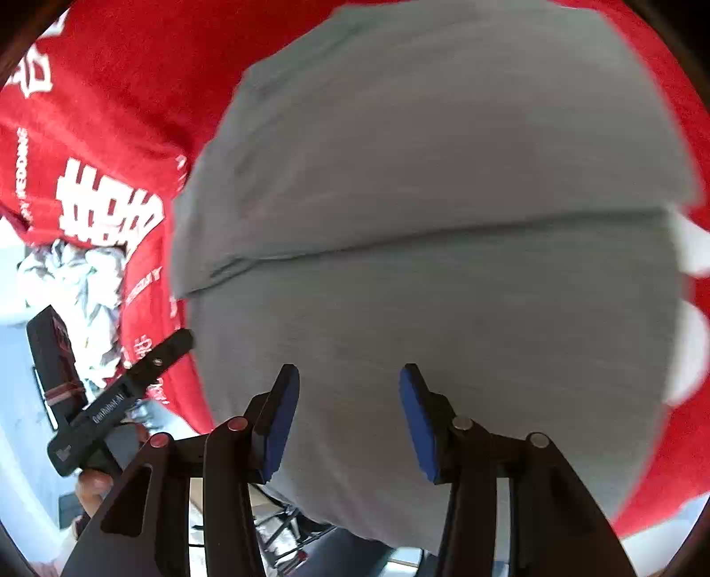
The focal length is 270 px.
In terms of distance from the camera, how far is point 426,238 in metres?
0.115

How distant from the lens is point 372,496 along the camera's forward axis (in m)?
0.130

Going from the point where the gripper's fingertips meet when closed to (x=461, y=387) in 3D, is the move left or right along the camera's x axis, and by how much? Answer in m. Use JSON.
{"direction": "right", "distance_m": 0.047}

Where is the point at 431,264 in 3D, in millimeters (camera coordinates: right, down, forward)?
(36, -16, 113)

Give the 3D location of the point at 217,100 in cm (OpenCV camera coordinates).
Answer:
(-15.4, -23.8, 22.6)

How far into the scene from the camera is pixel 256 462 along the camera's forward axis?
65 millimetres

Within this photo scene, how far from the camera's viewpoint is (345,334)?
5.48 inches

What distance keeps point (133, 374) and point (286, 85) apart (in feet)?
0.833

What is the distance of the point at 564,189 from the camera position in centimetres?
7.8

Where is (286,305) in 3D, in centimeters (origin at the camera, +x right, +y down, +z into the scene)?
(-3.8, 0.2, 16.5)

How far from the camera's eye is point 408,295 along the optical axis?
12.0 cm

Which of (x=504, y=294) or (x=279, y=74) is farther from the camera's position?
(x=279, y=74)

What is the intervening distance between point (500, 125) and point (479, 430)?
0.125 m

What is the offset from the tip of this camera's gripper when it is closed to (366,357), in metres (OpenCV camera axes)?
(0.008, -0.009, 0.003)

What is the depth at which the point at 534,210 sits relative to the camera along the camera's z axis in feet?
0.284

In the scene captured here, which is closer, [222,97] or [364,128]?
[364,128]

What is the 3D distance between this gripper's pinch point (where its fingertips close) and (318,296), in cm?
4.8

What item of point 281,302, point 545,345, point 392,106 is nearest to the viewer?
point 545,345

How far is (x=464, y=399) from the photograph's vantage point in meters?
0.104

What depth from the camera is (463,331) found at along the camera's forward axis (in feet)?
0.346

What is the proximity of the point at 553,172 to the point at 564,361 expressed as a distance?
77mm

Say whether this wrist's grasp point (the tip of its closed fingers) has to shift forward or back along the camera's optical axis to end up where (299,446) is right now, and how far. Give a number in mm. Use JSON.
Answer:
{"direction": "forward", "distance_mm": 34}

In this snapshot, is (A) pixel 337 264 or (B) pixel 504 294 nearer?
(B) pixel 504 294

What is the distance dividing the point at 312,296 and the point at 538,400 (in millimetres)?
127

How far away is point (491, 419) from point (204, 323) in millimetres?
245

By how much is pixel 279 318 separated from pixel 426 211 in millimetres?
109

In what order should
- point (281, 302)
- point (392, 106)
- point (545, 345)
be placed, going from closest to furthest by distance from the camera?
point (545, 345) → point (392, 106) → point (281, 302)
